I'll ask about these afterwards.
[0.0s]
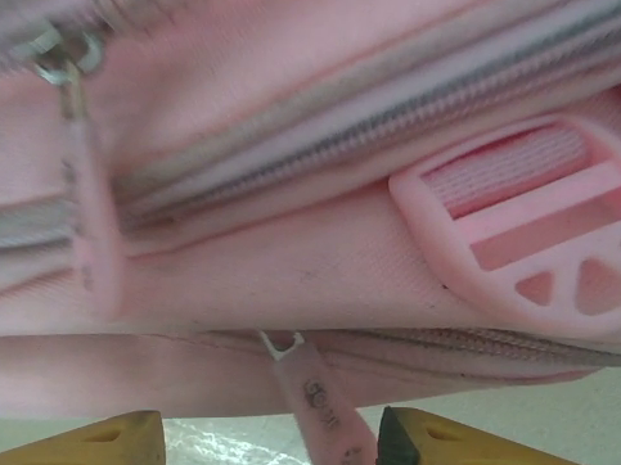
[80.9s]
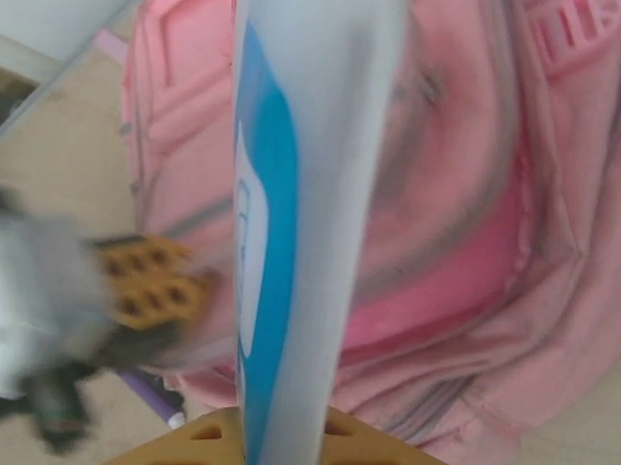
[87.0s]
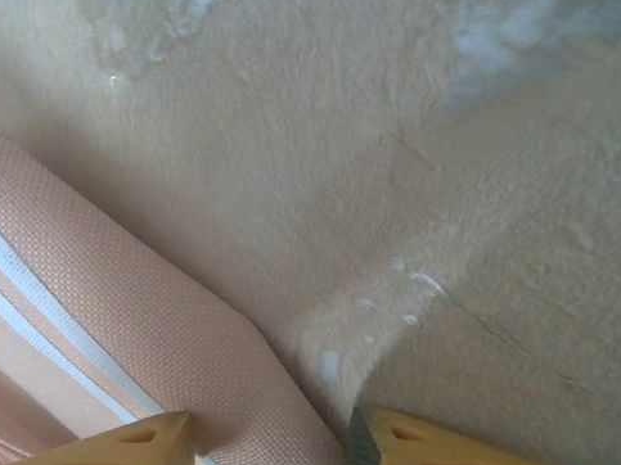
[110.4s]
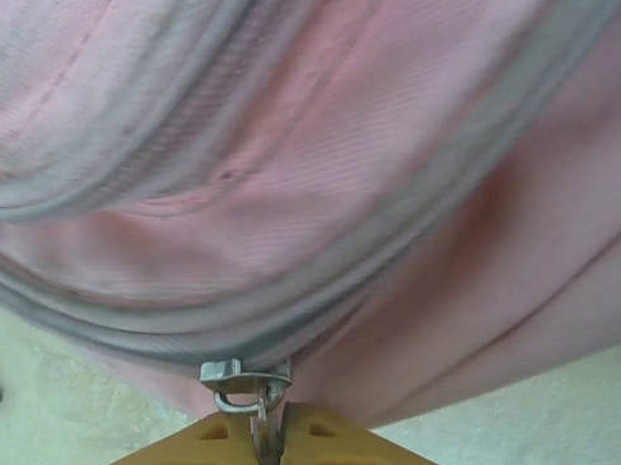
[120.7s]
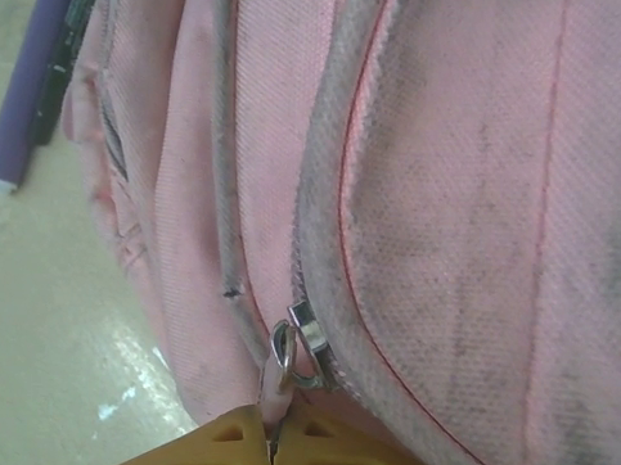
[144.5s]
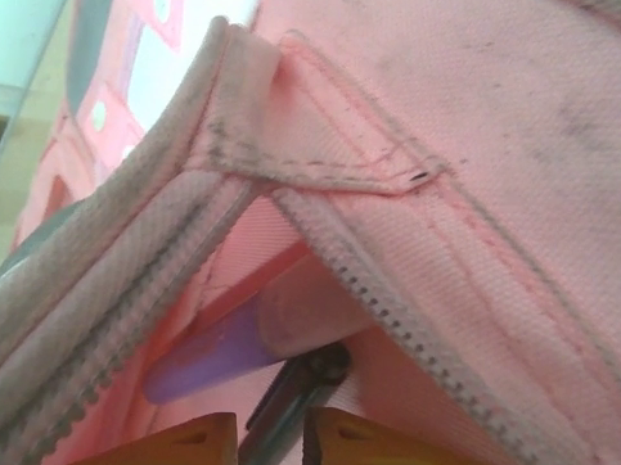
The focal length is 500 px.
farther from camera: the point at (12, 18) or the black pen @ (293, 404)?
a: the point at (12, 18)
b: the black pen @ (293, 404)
a: the point at (12, 18)
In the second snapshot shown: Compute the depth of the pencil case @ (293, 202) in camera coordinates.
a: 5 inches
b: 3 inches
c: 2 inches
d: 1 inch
c: 2 inches
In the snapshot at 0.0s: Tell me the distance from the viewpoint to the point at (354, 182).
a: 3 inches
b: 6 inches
a: 3 inches
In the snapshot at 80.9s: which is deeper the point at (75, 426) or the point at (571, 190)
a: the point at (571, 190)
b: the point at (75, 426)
a: the point at (571, 190)
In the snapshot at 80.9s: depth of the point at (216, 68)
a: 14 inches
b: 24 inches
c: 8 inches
a: 14 inches
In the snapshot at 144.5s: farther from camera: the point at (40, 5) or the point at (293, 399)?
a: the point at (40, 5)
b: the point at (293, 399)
a: the point at (40, 5)
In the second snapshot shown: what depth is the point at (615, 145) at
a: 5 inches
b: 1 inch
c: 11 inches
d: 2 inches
c: 11 inches
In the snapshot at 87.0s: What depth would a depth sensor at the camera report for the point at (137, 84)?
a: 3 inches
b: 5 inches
a: 3 inches
